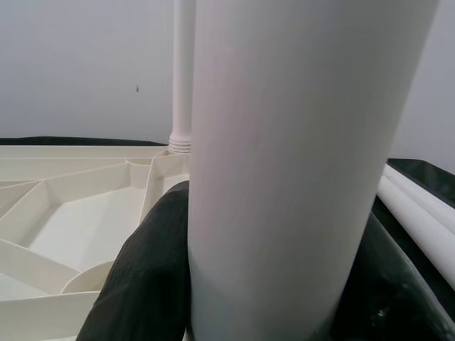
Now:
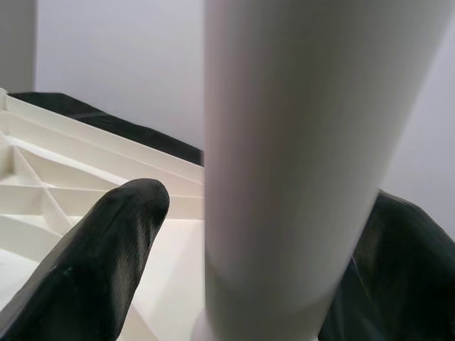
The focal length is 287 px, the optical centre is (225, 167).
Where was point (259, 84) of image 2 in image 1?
out of view
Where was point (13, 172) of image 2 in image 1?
out of view
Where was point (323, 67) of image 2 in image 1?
out of view
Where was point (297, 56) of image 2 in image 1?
out of view
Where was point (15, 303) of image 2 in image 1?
on the gripper
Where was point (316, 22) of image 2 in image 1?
out of view
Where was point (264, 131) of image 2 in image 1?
out of view
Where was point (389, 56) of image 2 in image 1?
out of view
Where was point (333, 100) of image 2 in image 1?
out of view
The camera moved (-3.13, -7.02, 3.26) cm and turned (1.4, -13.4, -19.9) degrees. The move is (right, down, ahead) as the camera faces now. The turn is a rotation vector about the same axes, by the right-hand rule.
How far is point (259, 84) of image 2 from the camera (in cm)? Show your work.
In image 1: out of view, so can't triangulate
Estimated depth ≈ 5.5 cm
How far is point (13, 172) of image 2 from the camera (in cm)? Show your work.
In image 1: out of view, so can't triangulate
Estimated depth ≈ 31.4 cm
